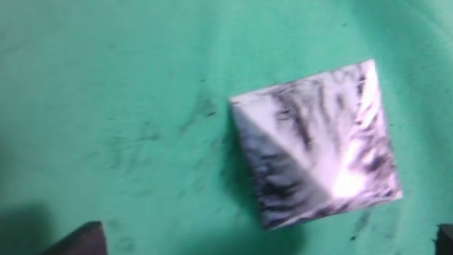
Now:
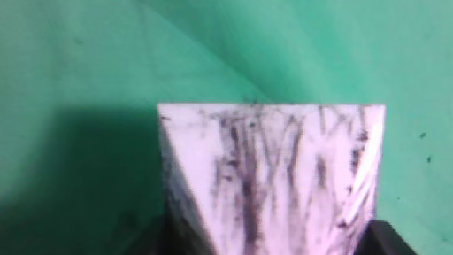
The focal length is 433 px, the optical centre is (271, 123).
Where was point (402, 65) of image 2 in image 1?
out of view
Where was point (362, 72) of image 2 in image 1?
out of view
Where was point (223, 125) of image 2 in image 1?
moved
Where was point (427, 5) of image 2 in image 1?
out of view
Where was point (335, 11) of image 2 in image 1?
out of view
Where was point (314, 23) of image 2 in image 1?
out of view
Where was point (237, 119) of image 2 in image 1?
moved
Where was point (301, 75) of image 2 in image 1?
out of view
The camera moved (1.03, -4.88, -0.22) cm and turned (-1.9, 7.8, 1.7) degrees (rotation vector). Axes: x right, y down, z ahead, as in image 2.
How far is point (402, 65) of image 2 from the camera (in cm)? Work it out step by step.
Match in image 1: out of view, so can't triangulate
Estimated depth ~ 18.2 cm
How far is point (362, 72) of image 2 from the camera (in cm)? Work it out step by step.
Match in image 1: out of view, so can't triangulate
Estimated depth ~ 18.1 cm
